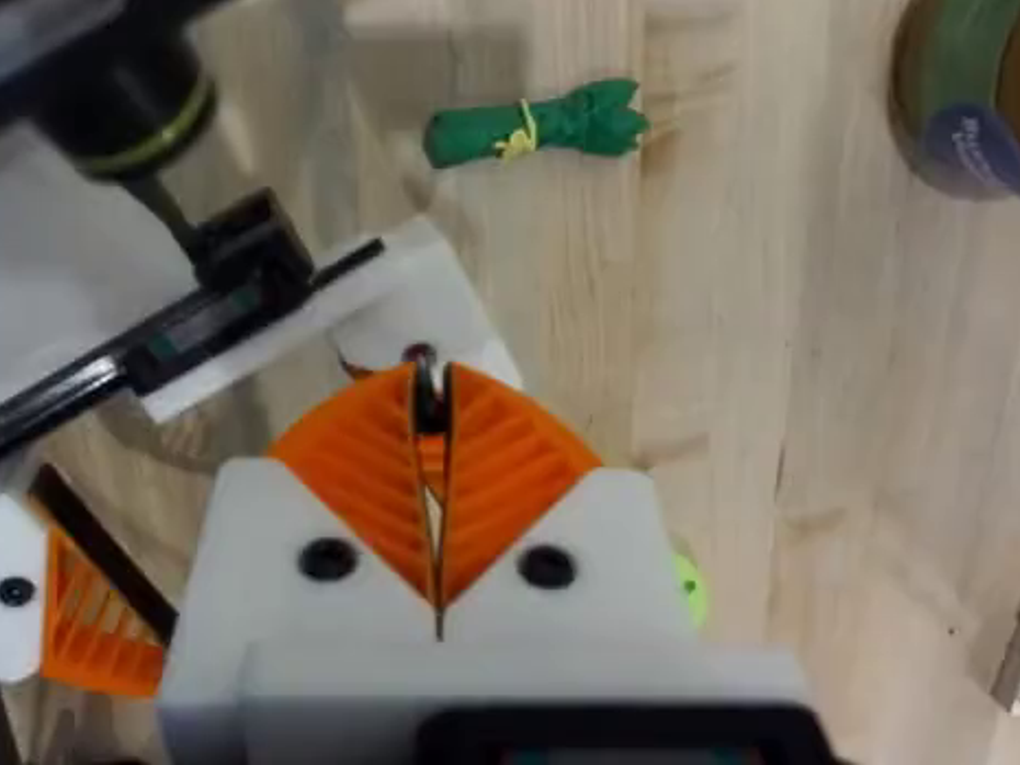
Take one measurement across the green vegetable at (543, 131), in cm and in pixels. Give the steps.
Actual size: about 10.0 cm
Edges: (423, 154), (641, 113)
Size in the image = sqrt((641 - 423)^2 + (154 - 113)^2) = 222 px
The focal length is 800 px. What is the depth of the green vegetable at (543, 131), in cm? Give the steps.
Depth = focal length * actual size / size in the image = 800 * 10.0 / 222 = 36.0 cm
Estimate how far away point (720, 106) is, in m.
0.388
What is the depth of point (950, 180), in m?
0.420
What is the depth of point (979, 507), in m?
0.496
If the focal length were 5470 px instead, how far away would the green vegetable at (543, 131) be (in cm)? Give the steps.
Depth = focal length * actual size / size in the image = 5470 * 10.0 / 222 = 246.4 cm
